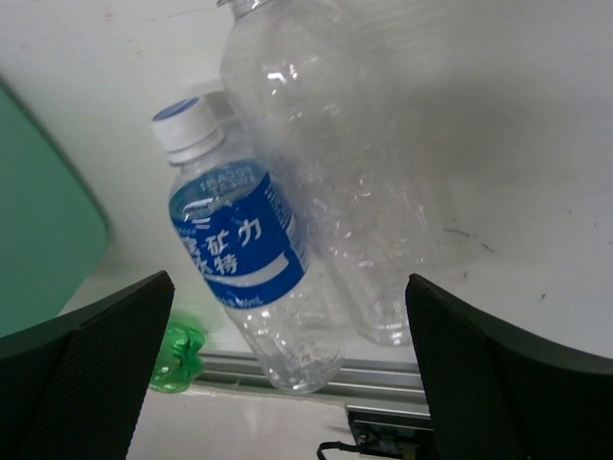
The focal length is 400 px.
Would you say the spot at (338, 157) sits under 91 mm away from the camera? No
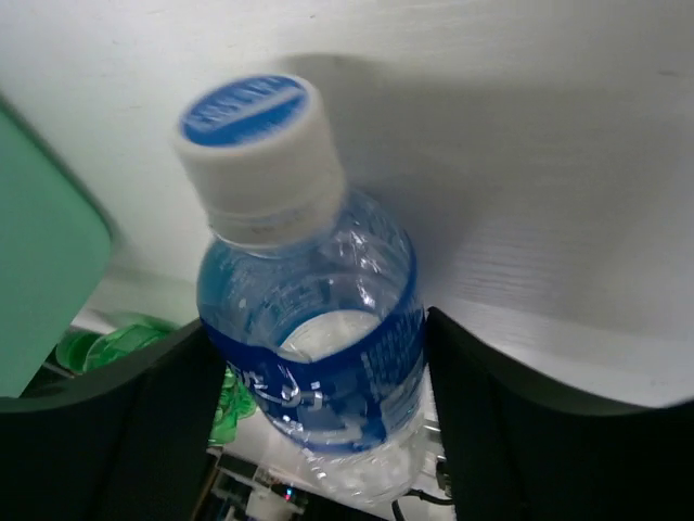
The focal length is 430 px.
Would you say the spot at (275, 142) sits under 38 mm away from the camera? No
